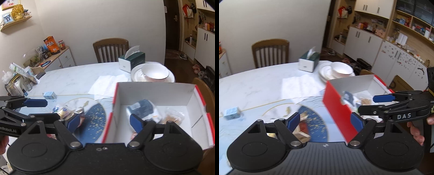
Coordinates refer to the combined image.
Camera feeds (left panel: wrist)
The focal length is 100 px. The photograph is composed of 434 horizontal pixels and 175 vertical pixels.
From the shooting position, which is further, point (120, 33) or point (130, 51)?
point (120, 33)

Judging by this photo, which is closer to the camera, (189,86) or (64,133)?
(64,133)

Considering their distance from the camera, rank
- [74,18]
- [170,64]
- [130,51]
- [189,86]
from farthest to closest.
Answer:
1. [170,64]
2. [74,18]
3. [130,51]
4. [189,86]

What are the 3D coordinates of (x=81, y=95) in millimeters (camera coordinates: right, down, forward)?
(-112, 13, 468)

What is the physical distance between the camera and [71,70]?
69.5 cm

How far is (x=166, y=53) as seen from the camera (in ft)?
7.153

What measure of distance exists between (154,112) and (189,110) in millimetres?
151

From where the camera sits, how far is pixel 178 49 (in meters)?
2.220

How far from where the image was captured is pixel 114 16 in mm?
901

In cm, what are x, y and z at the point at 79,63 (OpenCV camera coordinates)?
(-37.5, -42.6, 141.2)

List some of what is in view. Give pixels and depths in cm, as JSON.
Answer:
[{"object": "container", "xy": [154, 93], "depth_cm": 29.9}, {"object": "tissue box", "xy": [131, 62], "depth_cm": 47.8}, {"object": "dark-printed packet", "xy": [142, 109], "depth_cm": 28.0}]

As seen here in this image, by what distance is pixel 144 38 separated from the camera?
1017 mm

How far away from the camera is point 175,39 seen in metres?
2.058

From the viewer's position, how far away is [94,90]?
47.2cm

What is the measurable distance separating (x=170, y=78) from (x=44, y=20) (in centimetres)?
160.0

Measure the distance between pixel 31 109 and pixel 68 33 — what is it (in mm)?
1088

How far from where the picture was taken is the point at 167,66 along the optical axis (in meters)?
1.787

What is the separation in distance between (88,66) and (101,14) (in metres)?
0.746
